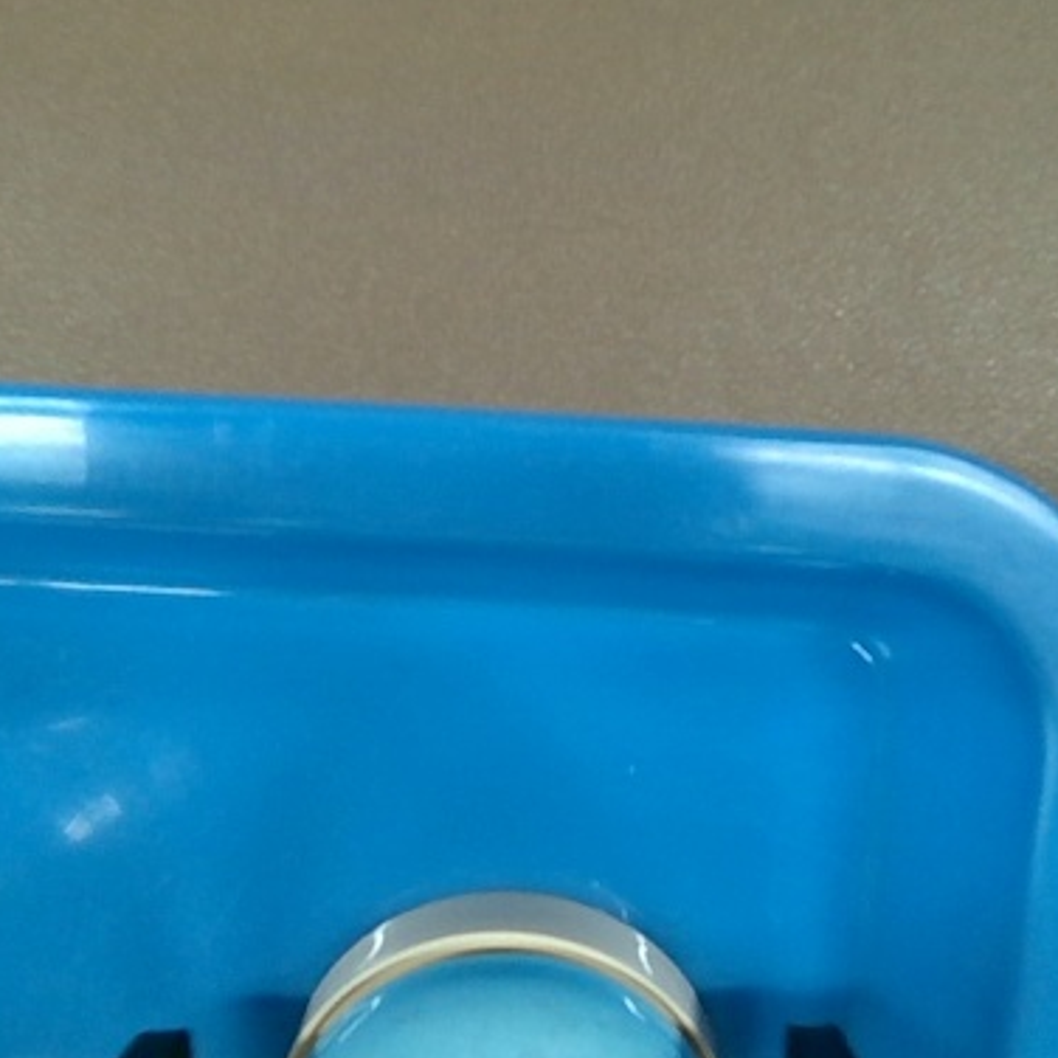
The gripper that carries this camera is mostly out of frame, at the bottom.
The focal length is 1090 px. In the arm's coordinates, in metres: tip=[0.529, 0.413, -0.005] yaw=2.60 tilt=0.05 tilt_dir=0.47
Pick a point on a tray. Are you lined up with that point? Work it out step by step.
Tray: pixel (77, 707)
Where the gripper would land: (489, 1053)
Gap right in the picture ≈ -0.055 m
Gap up in the picture ≈ 0.056 m
Picture right, in the arm's axes = (cos(yaw), sin(yaw)) = (cos(2.60), sin(2.60)) = (-0.857, 0.516)
Picture up, in the arm's axes = (-sin(yaw), cos(yaw)) = (-0.516, -0.857)
Move = gap right * picture right + gap up * picture up = -0.055 * (-0.857, 0.516) + 0.056 * (-0.516, -0.857) = (0.018, -0.076) m
New position = tip + move = (0.529, 0.413) + (0.018, -0.076) = (0.547, 0.337) m
Length of the move = sqrt(0.018^2 + (-0.076)^2) = 0.078 m
Lined up (within 0.02 m)? 0.078 >= 0.02, so no
